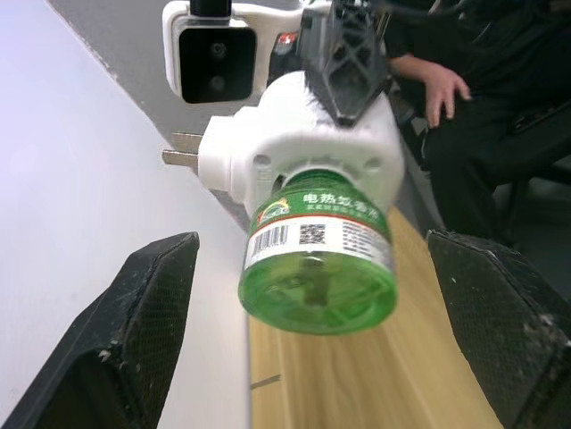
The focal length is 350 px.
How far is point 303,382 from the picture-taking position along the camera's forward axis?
17.06 inches

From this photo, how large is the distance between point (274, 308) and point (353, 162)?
4.9 cm

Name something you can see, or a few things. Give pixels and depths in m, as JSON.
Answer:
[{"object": "mosquito repellent heater", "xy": [298, 142], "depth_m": 0.104}, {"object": "green liquid bottle", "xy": [319, 276], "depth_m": 0.087}]

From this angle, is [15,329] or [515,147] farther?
[515,147]

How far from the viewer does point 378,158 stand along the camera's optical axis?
0.108 metres

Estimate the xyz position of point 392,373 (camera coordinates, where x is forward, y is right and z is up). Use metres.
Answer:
(0.376, 0.116, -0.172)

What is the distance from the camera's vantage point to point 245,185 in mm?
116

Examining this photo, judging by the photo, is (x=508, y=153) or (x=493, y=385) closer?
(x=493, y=385)

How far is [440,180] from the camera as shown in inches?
36.02

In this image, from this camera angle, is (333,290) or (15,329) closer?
(333,290)

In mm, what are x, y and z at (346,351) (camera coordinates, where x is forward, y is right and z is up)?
(433, 76, -171)

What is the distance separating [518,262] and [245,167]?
0.076 m

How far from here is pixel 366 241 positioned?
0.085 m

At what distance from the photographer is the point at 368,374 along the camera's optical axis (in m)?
0.391

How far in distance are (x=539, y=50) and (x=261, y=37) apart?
982 millimetres

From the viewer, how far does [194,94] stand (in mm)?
178

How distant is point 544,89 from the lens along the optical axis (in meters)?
0.874

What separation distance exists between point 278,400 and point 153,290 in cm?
42.3
